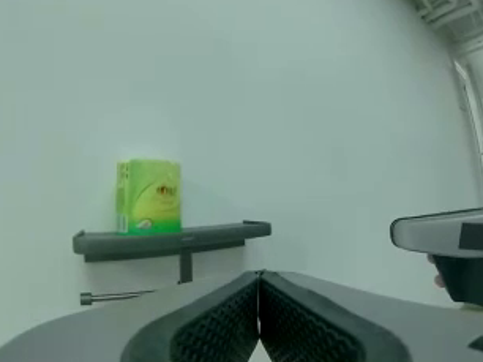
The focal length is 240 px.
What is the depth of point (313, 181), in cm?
57.6
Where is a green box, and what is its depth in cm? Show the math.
Location: (149, 203)
Endpoints: (149, 160), (149, 233)
Size in the image = 233 - 160 = 73 px
Real size: about 9.4 cm
Depth = focal length * real size / size in the image = 240 * 9.4 / 73 = 30.9 cm
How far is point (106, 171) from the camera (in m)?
0.340
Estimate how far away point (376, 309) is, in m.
0.063
